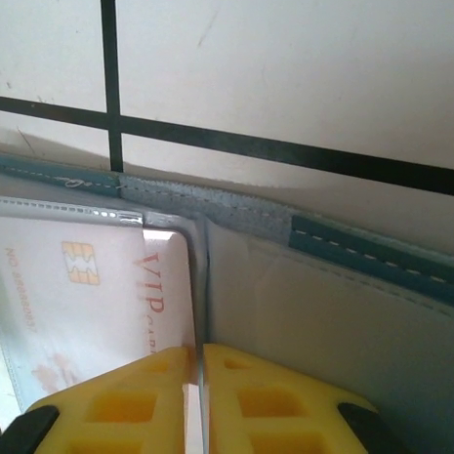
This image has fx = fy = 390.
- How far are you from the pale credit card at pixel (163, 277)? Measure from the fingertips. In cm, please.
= 2.5
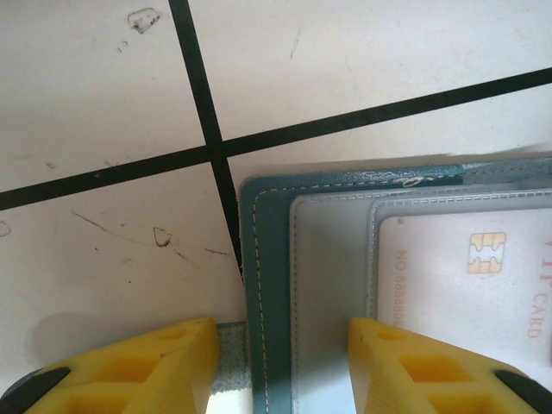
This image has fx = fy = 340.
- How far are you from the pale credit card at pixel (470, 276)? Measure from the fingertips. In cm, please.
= 5.3
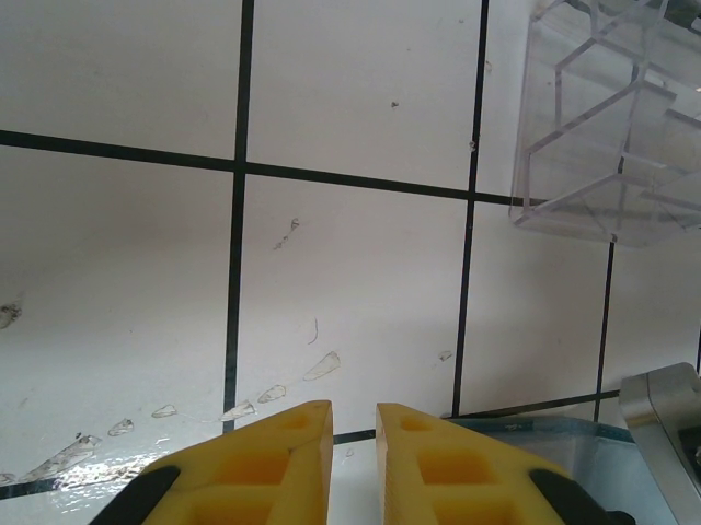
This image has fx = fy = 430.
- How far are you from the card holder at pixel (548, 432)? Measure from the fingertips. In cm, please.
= 16.6
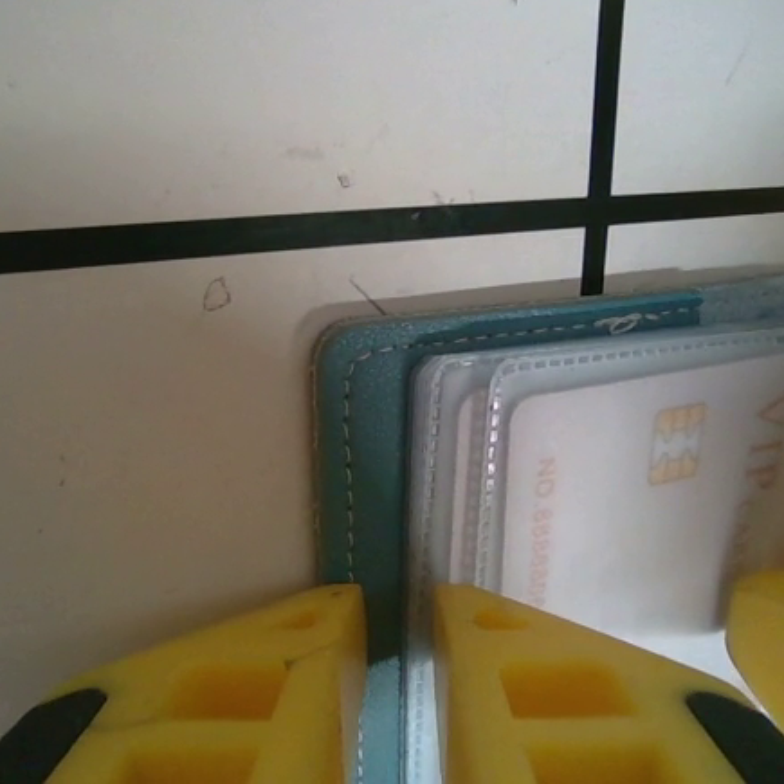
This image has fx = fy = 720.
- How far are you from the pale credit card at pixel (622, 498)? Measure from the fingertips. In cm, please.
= 3.5
